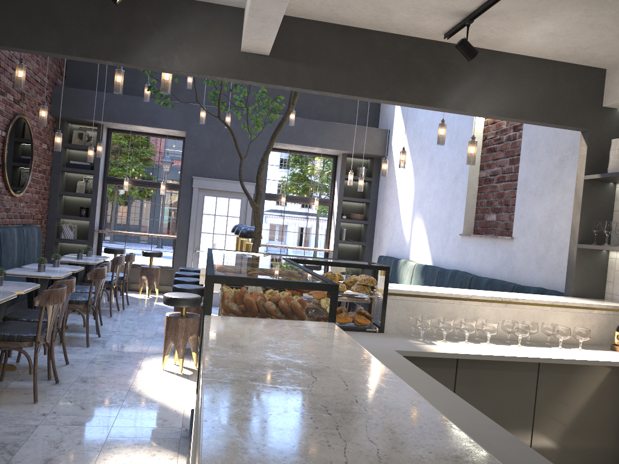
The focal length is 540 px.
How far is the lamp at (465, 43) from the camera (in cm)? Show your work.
Edge pixels: (466, 24), (475, 56)
True size ~ 22.2 cm
Size in pixels = sqrt((475 - 466)**2 + (56 - 24)**2) = 33 px
Distance from the camera = focal length * true size / size in pixels = 540 * 22.2 / 33 = 363.3 cm
